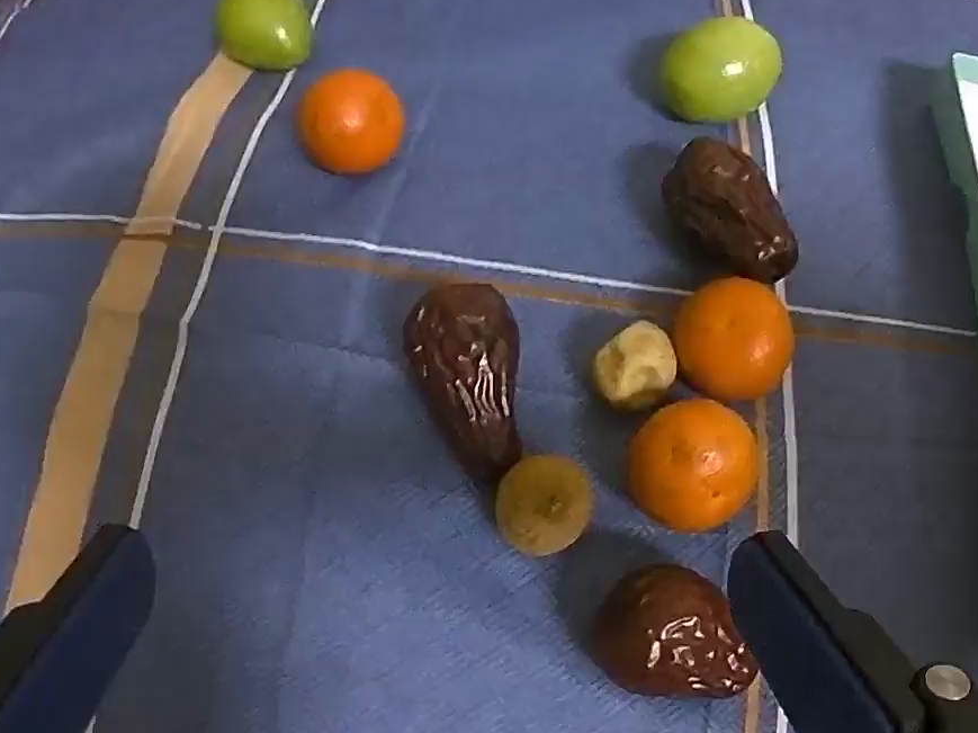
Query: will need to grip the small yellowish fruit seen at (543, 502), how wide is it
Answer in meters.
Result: Close to 0.026 meters.
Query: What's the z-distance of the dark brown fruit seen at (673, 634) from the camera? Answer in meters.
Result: Approximately 0.144 meters.
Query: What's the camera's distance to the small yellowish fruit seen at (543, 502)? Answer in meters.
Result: About 0.170 meters.
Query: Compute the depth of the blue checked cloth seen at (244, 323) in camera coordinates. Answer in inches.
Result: 9.0 inches, roughly.
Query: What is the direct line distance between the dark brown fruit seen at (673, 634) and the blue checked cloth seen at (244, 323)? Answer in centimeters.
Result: That's roughly 16.5 centimeters.
